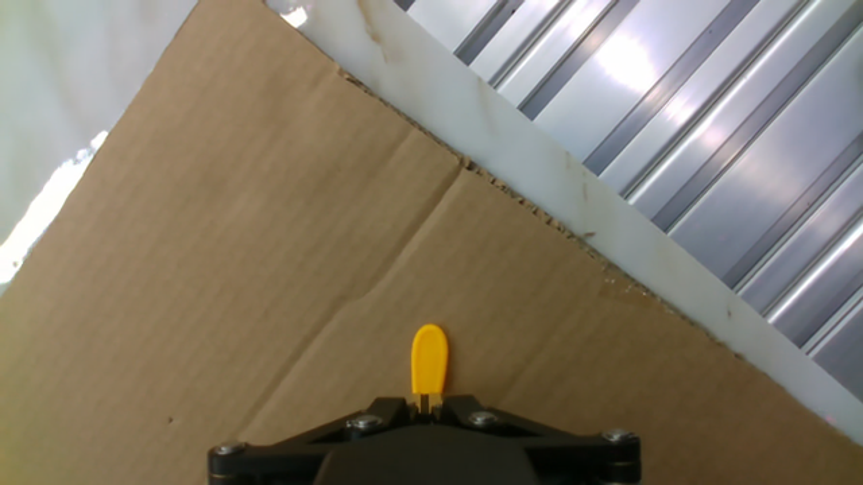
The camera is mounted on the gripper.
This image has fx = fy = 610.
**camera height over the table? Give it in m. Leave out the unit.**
0.290

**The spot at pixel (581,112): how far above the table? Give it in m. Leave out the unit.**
0.000

